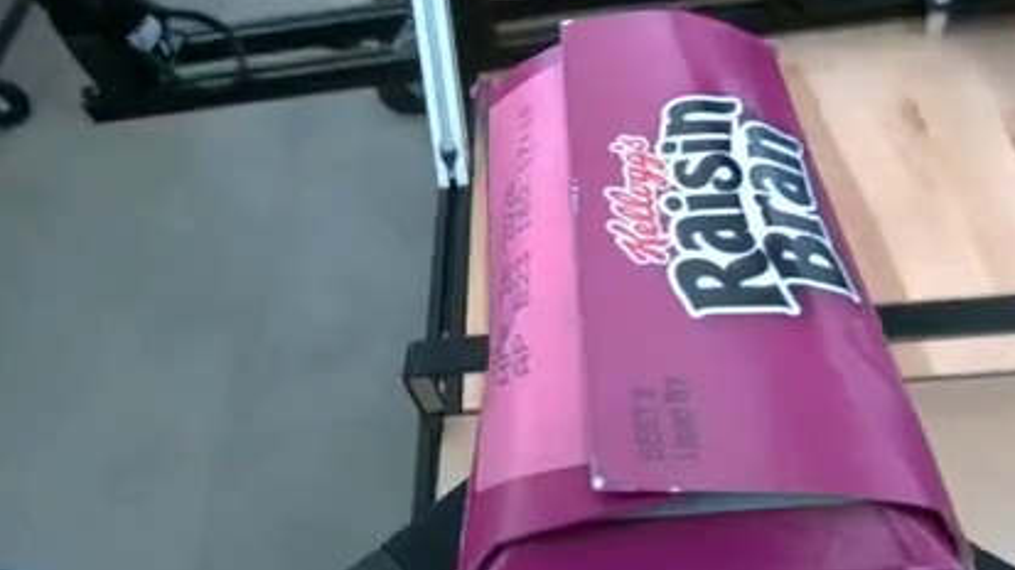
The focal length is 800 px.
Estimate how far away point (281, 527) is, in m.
1.344
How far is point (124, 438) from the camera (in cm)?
148.5
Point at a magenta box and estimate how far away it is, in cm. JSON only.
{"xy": [711, 554], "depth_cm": 6.4}
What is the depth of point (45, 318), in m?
1.686
